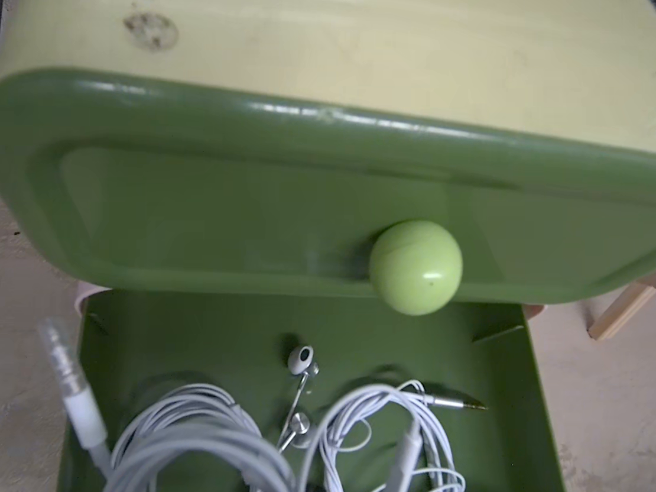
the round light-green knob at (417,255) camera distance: 9.7 cm
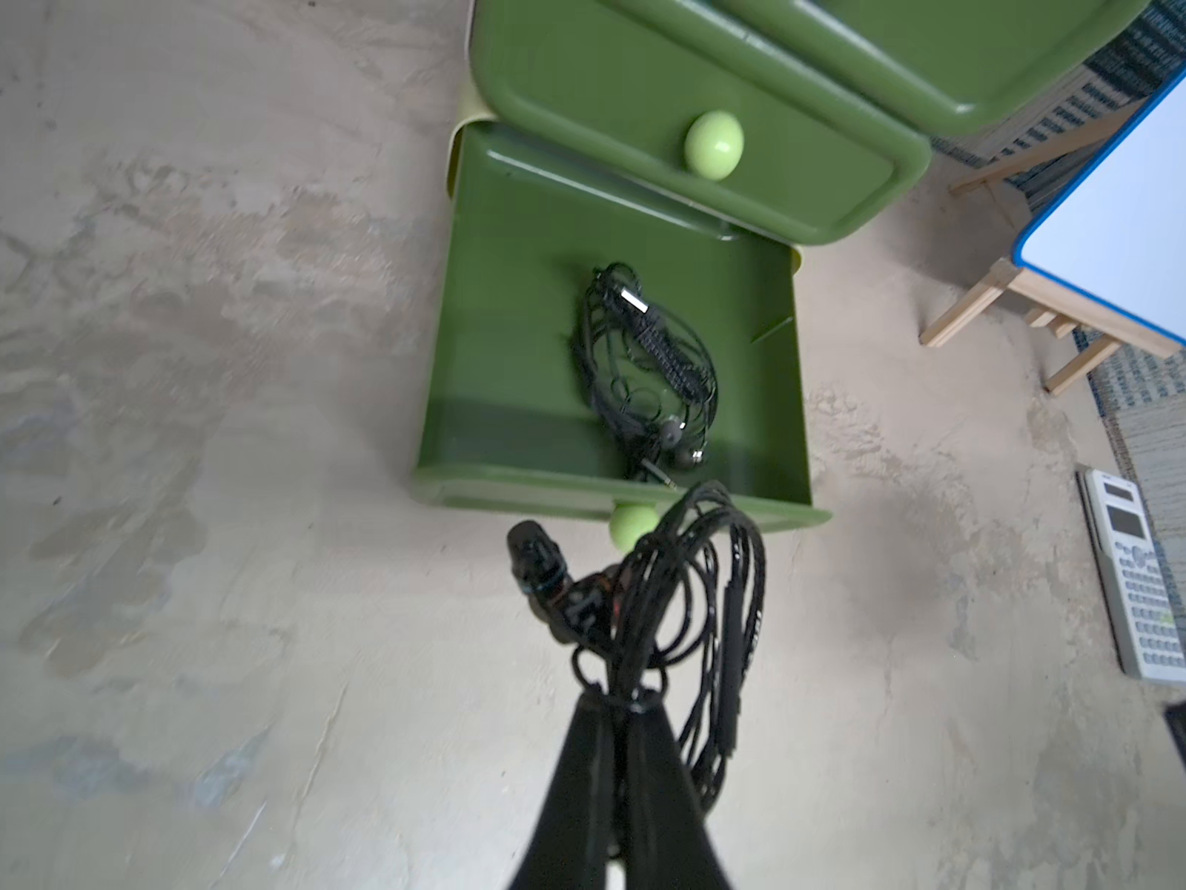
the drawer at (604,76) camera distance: 18.0 cm
